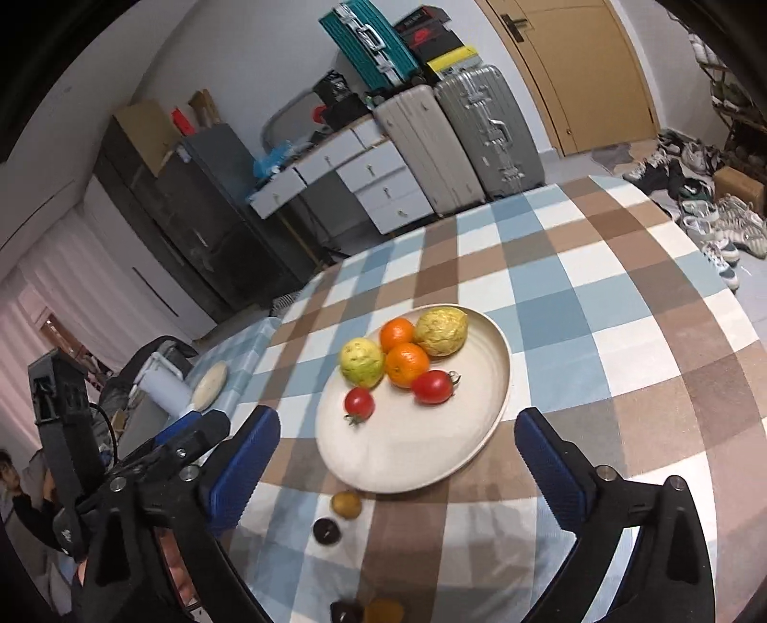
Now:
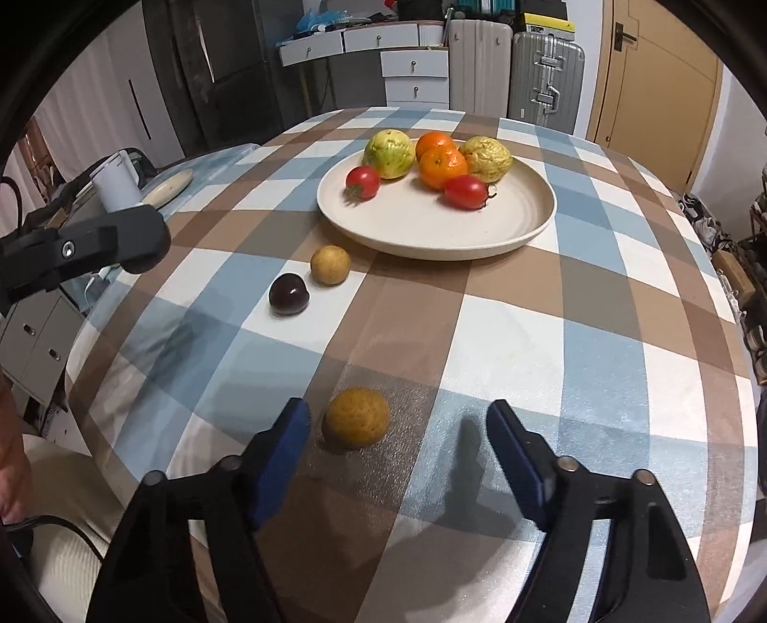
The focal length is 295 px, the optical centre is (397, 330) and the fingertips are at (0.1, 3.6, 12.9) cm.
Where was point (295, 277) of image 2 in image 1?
[326, 521]
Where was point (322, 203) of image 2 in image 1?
[324, 447]
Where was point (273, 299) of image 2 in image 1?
[317, 537]
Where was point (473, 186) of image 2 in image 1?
[436, 383]
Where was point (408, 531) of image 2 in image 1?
out of view
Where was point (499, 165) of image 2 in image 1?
[453, 337]
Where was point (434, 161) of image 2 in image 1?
[394, 369]
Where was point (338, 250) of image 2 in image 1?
[347, 498]
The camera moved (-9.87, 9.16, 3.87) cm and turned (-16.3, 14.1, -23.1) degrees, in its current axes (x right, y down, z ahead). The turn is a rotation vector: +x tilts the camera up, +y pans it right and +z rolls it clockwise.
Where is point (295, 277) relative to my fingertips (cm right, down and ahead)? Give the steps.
Match in image 1: (326, 521)
Lens distortion: too large to triangulate
Estimated depth: about 17.8 cm
Right of the camera: about -6.5 cm
Down from the camera: about -3.4 cm
From the fingertips = (right, down, depth) - fingertips = (-6.5, -3.4, 17.8) - (0.1, 3.6, 12.9) = (-6.6, -7.0, 4.9) cm
Would closing now pinch that exact spot? no
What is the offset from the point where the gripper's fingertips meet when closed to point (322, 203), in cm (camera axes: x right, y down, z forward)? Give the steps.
Match in image 1: (324, 447)
Lens distortion: too large to triangulate
Estimated depth: about 21.6 cm
Right of the camera: about -6.0 cm
Down from the camera: about -10.2 cm
From the fingertips = (right, down, depth) - fingertips = (-6.0, -10.2, 21.6) - (0.1, 3.6, 12.9) = (-6.1, -13.8, 8.7) cm
Would closing now pinch that exact spot? no
